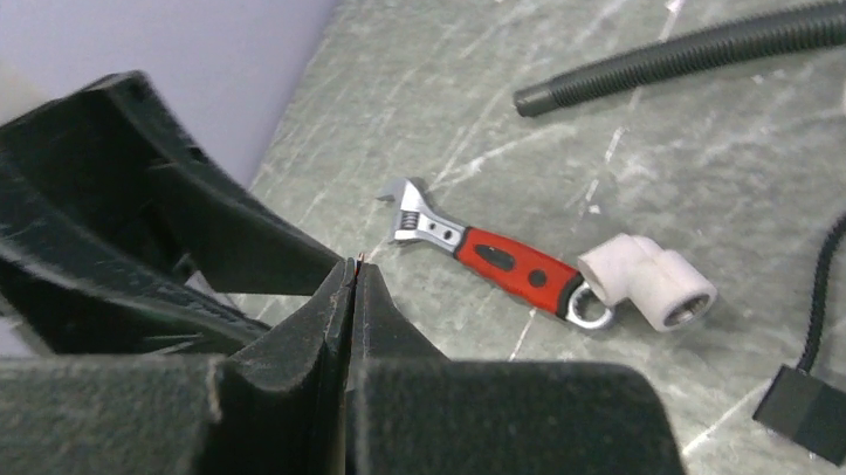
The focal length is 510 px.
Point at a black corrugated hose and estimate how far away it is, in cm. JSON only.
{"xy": [817, 26], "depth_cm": 27.7}
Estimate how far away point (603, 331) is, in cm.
32.0
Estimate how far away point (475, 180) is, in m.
0.44
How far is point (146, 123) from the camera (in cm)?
19.4
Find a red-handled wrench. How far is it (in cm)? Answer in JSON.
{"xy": [530, 275], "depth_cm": 35.7}
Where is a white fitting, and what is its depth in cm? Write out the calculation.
Position in the image: (641, 273)
Edge pixels: (634, 304), (661, 249)
Apparent span = sqrt((661 - 634)**2 + (304 - 249)**2) = 61 px
Physical span ~ 3.5 cm
Depth = focal length * physical span / apparent span = 510 * 3.5 / 61 = 29.3 cm
